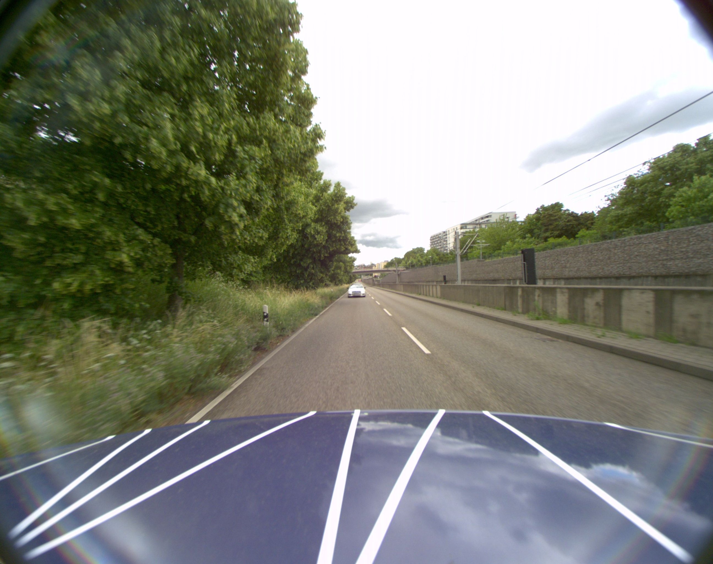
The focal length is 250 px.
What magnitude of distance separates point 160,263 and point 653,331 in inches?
379

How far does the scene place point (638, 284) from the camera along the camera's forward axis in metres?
13.1

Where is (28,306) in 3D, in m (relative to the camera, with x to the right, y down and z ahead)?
(-4.62, 0.31, 3.52)

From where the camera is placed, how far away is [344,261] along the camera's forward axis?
114 feet

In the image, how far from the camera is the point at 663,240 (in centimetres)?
1255

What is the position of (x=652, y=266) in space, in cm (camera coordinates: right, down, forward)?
(1531, -96, 1300)

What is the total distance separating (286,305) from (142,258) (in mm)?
6973

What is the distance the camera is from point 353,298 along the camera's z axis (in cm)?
2505

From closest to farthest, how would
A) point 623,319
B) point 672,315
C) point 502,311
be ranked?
point 672,315, point 623,319, point 502,311

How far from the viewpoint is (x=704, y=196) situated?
16785 millimetres

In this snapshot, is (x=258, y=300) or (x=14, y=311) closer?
(x=14, y=311)

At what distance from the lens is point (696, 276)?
11.3 m

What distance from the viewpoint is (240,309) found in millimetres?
9690

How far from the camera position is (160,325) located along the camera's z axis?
5769 mm

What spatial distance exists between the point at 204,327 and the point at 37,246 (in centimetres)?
338

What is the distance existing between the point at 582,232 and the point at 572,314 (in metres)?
42.2

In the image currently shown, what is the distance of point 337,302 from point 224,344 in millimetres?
16525

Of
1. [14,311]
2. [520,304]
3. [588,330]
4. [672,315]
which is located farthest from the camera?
[520,304]

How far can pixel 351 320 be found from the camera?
11.0 metres

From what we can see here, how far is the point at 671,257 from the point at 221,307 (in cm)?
2047

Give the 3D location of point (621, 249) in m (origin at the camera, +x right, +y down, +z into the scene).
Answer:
(15.34, -2.02, 14.55)

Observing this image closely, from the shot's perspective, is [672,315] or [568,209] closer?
[672,315]

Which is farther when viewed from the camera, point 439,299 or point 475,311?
point 439,299
